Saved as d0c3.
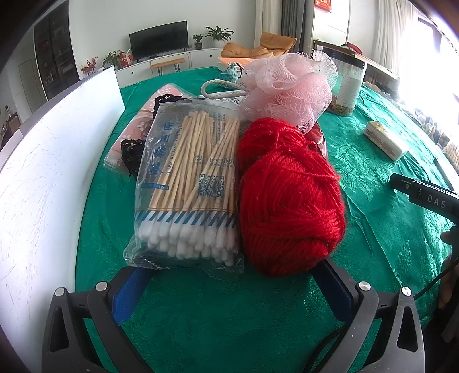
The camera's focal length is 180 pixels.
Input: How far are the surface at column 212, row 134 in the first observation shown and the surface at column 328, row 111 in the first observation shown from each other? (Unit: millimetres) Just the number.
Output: 259
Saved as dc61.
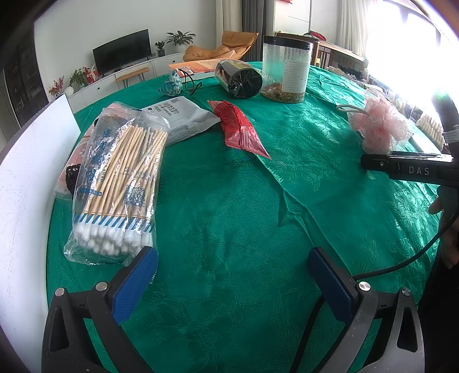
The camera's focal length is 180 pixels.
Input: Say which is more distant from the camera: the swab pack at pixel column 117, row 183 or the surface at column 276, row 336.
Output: swab pack at pixel column 117, row 183
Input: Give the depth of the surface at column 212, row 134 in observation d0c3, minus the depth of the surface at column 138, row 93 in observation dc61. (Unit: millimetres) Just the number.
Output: -226
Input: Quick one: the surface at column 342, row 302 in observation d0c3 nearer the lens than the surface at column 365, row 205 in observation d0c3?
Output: Yep
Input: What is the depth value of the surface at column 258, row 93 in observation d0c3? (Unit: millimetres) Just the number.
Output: 128
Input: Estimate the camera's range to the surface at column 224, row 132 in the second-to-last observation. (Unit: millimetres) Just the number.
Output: 114
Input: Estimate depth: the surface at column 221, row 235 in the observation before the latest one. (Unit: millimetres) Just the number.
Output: 83
